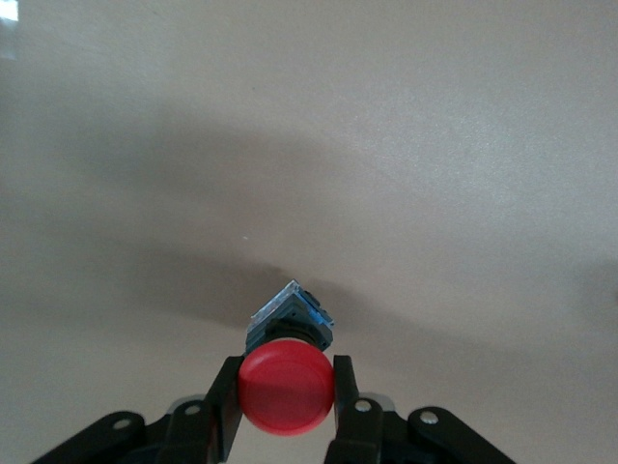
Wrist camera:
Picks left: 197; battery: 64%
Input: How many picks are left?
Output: 197 picks
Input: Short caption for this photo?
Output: Gripper holding a push button switch
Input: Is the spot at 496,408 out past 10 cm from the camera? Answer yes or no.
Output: Yes
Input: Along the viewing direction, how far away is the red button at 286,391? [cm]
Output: 14.2 cm
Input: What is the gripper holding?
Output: A red push button
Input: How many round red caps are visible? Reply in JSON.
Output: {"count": 1}
